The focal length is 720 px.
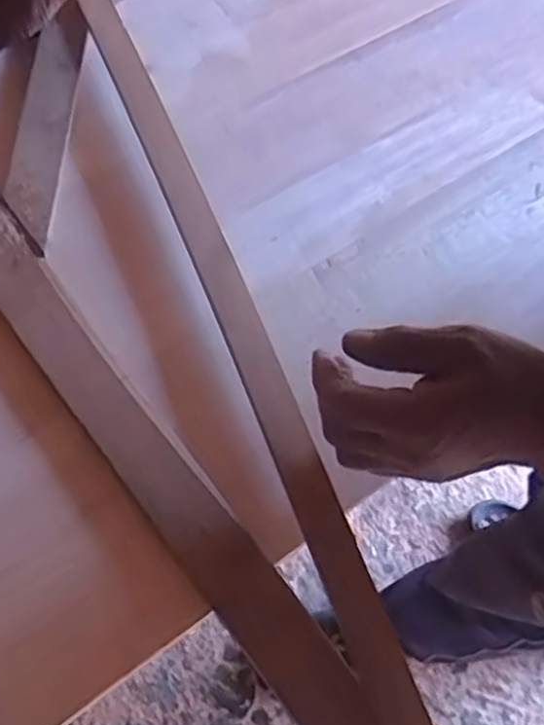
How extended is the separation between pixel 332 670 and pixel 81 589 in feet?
0.50

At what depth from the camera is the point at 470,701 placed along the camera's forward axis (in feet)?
3.63

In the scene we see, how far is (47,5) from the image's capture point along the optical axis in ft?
1.78

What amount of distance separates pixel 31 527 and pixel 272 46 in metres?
0.46

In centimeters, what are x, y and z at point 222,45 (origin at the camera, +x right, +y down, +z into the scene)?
(-4.6, -27.0, 63.9)

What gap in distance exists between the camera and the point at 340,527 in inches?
17.77

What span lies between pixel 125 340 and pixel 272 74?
28.9 cm

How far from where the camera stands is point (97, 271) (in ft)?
1.64

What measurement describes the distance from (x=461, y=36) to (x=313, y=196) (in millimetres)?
247

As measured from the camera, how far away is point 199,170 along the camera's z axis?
1.855ft

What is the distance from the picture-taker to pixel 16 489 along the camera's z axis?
0.42m

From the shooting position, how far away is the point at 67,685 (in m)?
0.37

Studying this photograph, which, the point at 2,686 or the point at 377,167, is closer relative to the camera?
the point at 2,686

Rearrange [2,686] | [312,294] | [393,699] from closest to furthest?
[2,686] → [393,699] → [312,294]

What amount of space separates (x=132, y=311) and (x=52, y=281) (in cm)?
6.0

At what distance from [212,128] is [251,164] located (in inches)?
1.83

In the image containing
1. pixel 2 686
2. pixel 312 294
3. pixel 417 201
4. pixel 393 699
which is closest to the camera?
pixel 2 686

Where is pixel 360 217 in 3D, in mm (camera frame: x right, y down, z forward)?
(65, -109, 570)

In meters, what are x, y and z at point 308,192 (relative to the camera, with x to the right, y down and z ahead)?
(0.026, -0.129, 0.572)

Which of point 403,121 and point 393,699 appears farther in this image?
point 403,121

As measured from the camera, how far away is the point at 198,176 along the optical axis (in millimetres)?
562

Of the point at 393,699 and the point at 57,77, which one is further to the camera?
the point at 57,77

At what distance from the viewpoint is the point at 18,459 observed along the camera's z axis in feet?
1.41
